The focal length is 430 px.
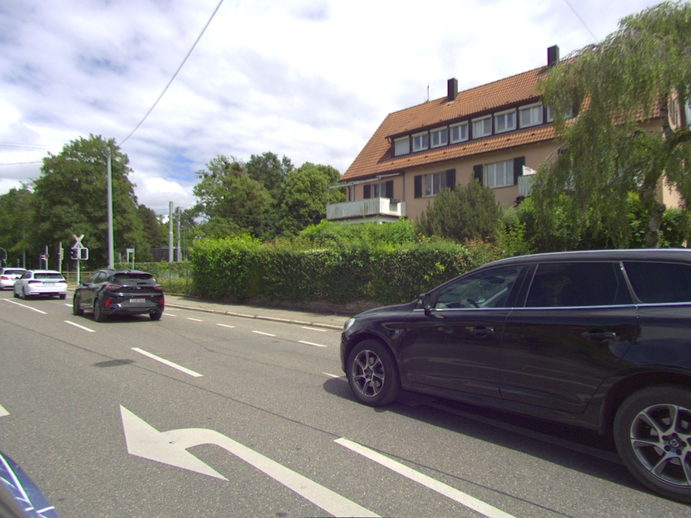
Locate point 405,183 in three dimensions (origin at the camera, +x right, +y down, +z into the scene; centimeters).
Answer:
(356, -435, 2537)

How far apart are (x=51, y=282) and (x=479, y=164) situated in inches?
868

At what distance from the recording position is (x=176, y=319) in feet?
43.6

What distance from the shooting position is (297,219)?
6254 centimetres

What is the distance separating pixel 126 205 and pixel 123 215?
127 centimetres

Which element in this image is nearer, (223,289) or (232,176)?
(223,289)

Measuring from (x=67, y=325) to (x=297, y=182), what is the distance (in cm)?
5204

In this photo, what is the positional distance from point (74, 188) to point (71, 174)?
2.55 m

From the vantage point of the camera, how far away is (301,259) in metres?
15.1

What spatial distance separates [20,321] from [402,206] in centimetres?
1867

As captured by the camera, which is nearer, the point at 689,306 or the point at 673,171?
the point at 689,306

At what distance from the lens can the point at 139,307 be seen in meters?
12.2

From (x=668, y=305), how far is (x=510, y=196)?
63.8ft

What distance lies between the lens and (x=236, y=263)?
1770 centimetres

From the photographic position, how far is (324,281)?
47.3 ft

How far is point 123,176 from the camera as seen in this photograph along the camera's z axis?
184 feet

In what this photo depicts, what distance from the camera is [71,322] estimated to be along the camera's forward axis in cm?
1180

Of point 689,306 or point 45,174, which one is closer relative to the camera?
point 689,306

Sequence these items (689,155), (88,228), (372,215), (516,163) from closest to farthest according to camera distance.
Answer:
1. (689,155)
2. (516,163)
3. (372,215)
4. (88,228)

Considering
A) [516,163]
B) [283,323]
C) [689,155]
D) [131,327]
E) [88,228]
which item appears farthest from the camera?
[88,228]

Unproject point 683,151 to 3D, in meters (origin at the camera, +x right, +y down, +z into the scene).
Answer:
(6.77, -2.09, 8.53)

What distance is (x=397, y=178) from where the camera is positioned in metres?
25.8

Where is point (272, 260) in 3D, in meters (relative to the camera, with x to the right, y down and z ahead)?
(-2.73, 0.07, 16.21)
